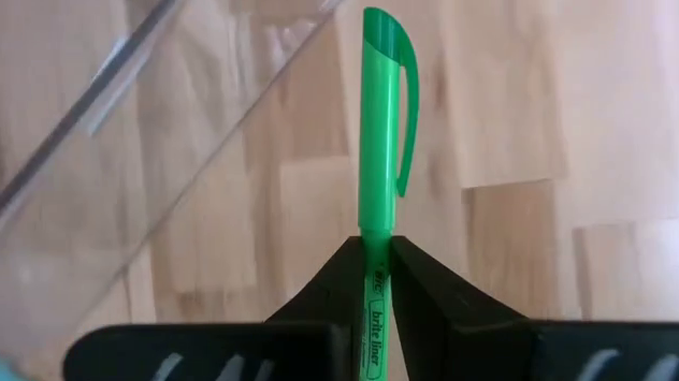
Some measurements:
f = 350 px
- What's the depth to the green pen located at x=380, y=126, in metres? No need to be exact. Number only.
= 0.10
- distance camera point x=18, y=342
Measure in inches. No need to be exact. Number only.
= 6
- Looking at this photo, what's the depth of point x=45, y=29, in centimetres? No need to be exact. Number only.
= 15
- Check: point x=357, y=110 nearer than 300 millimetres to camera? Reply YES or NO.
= YES
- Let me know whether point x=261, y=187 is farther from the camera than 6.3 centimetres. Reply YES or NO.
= YES
